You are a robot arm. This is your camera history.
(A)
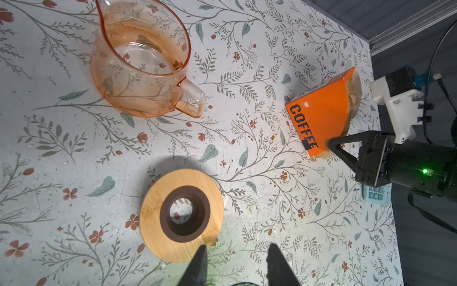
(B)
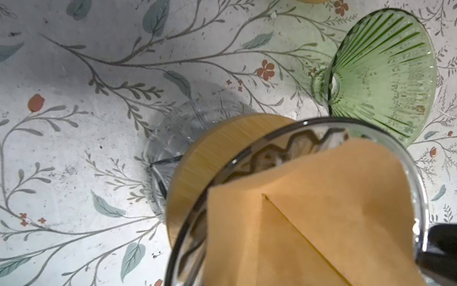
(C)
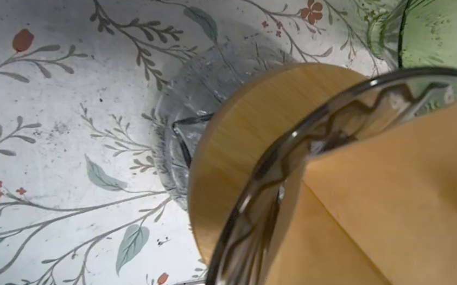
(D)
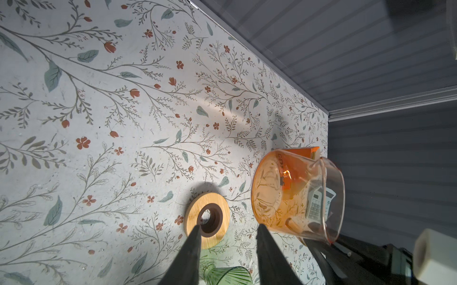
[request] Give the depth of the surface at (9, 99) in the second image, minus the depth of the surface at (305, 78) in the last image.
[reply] -0.396m.
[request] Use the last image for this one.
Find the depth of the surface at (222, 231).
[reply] 0.337m.
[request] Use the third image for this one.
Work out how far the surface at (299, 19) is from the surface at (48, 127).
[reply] 0.161m.
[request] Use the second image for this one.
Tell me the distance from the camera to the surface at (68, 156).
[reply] 0.227m.
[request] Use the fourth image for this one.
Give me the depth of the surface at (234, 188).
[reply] 0.398m.
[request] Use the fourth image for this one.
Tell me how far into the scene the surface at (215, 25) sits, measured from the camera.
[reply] 0.398m.
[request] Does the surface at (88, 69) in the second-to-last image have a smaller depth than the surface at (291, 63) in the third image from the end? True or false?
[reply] True.
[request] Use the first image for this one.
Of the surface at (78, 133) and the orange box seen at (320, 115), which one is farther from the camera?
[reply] The orange box seen at (320, 115).
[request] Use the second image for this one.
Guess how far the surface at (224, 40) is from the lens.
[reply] 0.243m.
